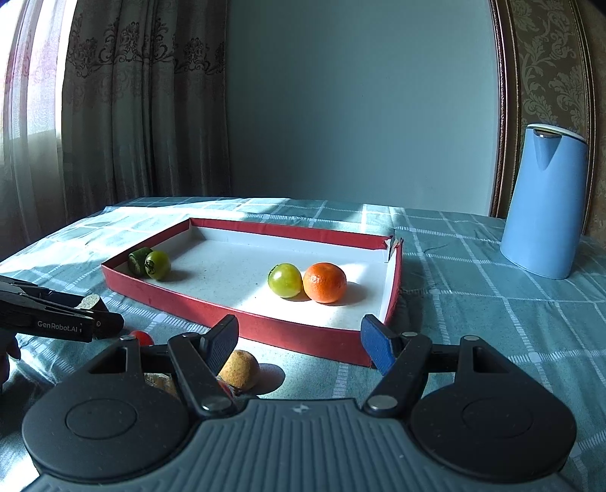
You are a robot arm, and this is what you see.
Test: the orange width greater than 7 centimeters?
No.
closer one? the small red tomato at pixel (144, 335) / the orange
The small red tomato is nearer the lens.
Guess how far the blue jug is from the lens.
31.0 centimeters from the camera.
